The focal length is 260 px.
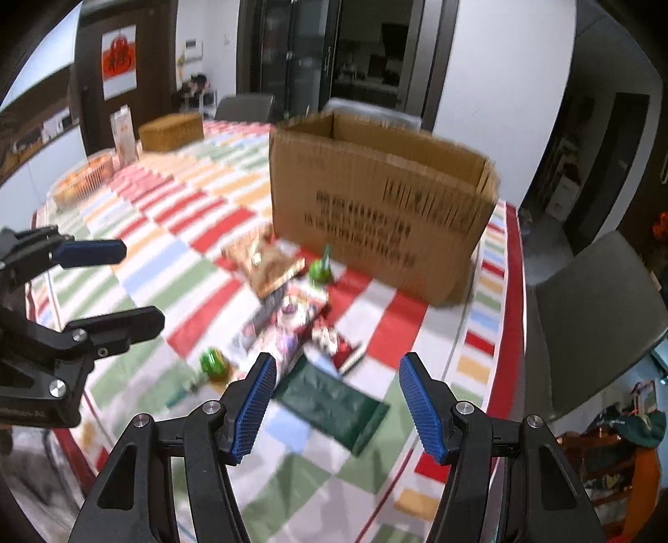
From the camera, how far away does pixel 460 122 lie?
101.3 centimetres

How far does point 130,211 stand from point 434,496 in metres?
0.63

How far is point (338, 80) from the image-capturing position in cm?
272.1

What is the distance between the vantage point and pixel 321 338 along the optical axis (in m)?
0.23

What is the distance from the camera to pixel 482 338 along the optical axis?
0.26m

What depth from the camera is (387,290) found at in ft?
0.98

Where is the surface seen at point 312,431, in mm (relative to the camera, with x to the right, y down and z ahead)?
(-21, 119, 189)

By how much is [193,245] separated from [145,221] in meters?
0.16

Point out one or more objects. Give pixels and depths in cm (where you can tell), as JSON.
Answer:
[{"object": "orange basket", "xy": [84, 180]}, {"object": "dark green packet", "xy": [334, 407], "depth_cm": 20.0}, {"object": "paper bag", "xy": [124, 136]}, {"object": "woven box", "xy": [171, 130], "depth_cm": 55.2}]

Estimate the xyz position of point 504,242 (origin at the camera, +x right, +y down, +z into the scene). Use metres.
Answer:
(0.315, -0.086, 0.407)

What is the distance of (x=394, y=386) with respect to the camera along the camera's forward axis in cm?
22.2

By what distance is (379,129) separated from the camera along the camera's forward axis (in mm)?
304

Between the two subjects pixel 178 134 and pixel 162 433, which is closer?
pixel 162 433

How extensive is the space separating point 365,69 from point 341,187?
3971 millimetres

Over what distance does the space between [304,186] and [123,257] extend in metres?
0.19

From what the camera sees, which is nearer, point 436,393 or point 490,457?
point 490,457

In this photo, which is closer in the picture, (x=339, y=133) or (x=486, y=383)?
(x=486, y=383)

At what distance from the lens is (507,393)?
216 millimetres
